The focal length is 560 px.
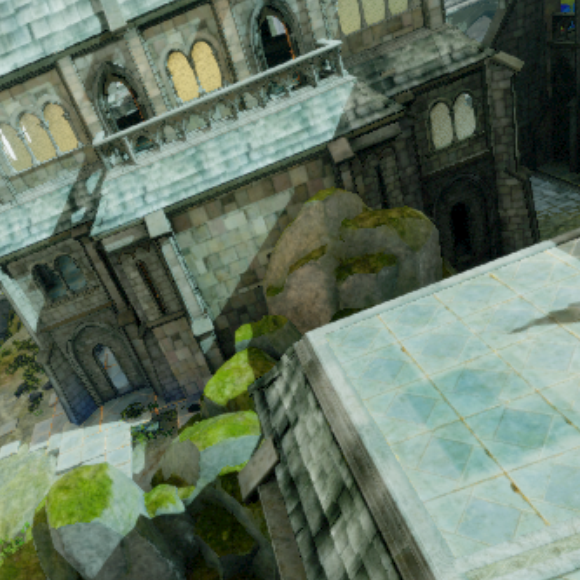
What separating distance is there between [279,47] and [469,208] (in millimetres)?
14766

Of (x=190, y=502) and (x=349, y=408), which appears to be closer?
(x=349, y=408)

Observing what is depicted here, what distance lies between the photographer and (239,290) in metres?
22.5

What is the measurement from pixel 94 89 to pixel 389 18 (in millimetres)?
11319

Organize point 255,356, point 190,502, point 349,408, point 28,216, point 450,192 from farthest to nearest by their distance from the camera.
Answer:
point 450,192, point 28,216, point 255,356, point 190,502, point 349,408

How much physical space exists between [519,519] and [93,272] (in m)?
20.4

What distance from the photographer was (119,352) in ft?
81.9

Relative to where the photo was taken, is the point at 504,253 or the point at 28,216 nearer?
the point at 28,216

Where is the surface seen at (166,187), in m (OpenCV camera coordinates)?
(-4.52, -3.54, 20.23)

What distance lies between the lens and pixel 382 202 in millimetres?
22520

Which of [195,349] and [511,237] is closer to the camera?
[195,349]

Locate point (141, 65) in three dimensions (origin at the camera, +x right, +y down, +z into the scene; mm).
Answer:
(-5561, -8073, 21303)

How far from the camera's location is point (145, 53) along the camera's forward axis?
69.4 ft

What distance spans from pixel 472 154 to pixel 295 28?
882cm

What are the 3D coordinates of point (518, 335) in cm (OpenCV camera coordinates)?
(320, 71, 833)

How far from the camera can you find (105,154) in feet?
65.9

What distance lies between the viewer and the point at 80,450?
23.1 metres

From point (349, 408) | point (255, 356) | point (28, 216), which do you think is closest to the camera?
point (349, 408)

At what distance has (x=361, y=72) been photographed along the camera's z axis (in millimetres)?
23117

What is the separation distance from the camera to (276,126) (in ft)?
68.0

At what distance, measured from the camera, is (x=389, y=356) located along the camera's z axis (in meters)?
8.72

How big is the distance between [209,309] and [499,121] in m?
13.6

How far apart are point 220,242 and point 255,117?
4.55 m
